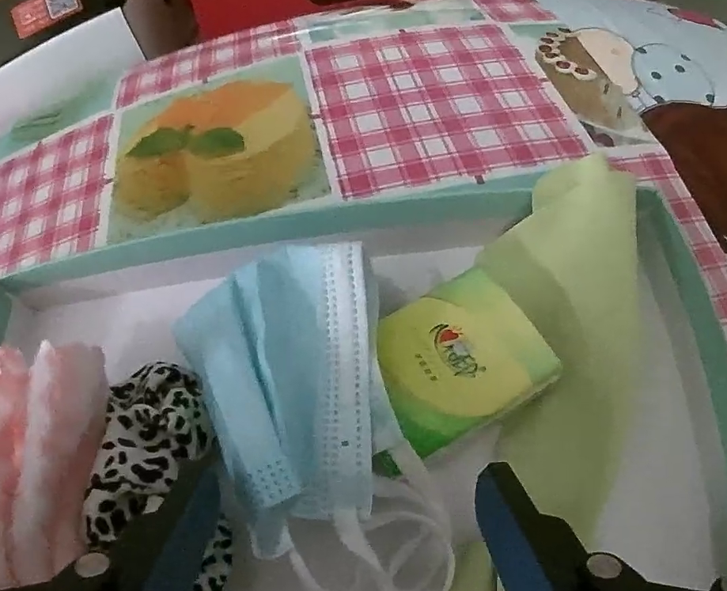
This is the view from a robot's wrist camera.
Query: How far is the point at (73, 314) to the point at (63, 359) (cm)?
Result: Straight line: 8.8 cm.
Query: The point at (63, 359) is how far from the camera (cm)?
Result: That's 12.3 cm.
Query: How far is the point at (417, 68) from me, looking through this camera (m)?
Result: The point at (417, 68) sits about 0.252 m away.
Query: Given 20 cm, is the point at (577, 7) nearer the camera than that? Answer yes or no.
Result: no
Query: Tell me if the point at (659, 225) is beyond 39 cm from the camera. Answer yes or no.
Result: no
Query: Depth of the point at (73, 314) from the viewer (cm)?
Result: Maybe 19.7 cm.
